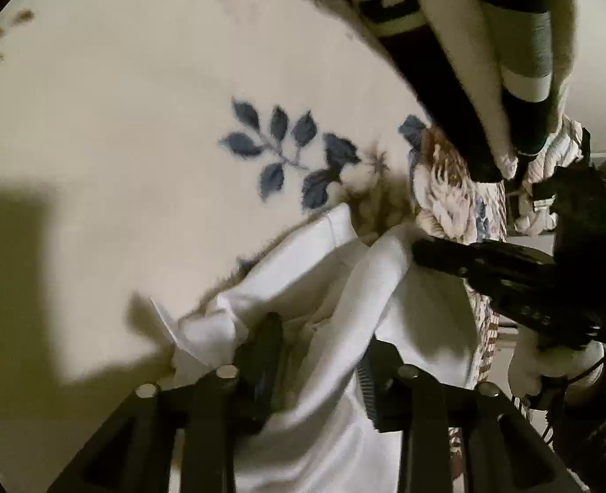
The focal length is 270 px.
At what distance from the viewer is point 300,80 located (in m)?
0.154

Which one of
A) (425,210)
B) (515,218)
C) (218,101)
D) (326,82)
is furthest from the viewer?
(515,218)

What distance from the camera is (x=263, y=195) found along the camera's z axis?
13.9 cm

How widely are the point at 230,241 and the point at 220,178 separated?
31 mm

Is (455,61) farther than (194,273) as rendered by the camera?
Yes

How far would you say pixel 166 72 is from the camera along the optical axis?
10.1cm

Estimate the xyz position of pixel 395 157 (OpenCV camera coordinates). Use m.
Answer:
(0.077, -0.075, 0.211)

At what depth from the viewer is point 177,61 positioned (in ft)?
0.340

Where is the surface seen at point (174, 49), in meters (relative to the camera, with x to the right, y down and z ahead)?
(-0.068, -0.102, 0.102)

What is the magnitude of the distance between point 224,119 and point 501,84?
285 mm

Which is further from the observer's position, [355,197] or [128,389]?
[355,197]

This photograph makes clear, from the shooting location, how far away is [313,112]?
160mm

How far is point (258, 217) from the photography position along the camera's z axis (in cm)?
13.7

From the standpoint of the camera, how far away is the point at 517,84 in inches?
6.97

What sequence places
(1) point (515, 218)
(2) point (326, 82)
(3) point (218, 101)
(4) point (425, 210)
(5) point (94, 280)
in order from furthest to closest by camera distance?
(1) point (515, 218)
(4) point (425, 210)
(2) point (326, 82)
(3) point (218, 101)
(5) point (94, 280)

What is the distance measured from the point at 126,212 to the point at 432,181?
262 mm

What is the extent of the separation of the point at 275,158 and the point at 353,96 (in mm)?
96

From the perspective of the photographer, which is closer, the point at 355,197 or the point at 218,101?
the point at 218,101

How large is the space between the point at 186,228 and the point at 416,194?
0.642 ft

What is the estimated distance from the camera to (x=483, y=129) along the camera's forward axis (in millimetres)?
264

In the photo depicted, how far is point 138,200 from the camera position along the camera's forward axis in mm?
98

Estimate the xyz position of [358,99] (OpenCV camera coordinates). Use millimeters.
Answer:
(42, -115, 188)

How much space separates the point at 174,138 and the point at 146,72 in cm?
4.0
